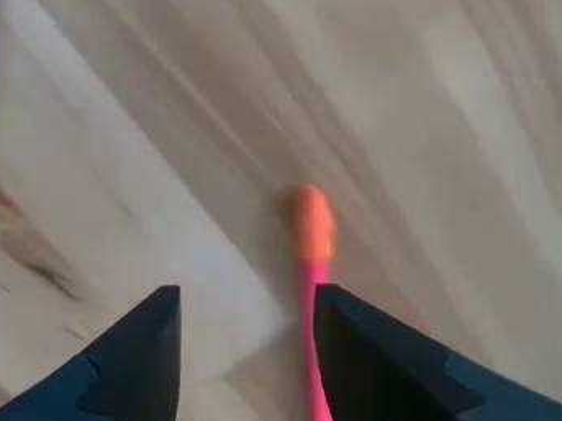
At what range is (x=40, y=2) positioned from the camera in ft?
0.468

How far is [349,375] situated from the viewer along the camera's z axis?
0.088 m

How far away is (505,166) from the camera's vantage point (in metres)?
0.198

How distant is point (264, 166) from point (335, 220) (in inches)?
1.23

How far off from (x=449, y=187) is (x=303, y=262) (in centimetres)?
5.7

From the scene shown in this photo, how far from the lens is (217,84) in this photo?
6.40 inches

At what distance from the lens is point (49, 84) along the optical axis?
14.8 centimetres

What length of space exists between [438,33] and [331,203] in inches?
2.52

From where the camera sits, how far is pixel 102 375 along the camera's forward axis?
6.5 centimetres

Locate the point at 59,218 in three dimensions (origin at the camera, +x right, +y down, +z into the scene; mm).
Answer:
(-69, 3, 157)

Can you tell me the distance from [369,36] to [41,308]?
136 mm

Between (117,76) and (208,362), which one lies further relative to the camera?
(208,362)

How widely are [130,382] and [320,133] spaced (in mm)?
125

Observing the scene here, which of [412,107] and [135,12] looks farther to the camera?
[412,107]

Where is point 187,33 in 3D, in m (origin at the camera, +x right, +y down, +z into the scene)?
(-0.028, -0.053, 0.157)

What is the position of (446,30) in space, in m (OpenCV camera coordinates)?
(0.052, -0.058, 0.180)

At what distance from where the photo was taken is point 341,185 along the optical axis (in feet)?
0.596

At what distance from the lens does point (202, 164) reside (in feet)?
0.547

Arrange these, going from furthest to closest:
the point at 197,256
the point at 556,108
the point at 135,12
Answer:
the point at 556,108, the point at 197,256, the point at 135,12

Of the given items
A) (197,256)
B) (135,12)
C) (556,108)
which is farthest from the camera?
(556,108)

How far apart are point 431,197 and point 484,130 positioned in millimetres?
28

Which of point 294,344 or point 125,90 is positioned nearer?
point 125,90

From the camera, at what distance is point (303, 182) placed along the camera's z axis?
0.583ft
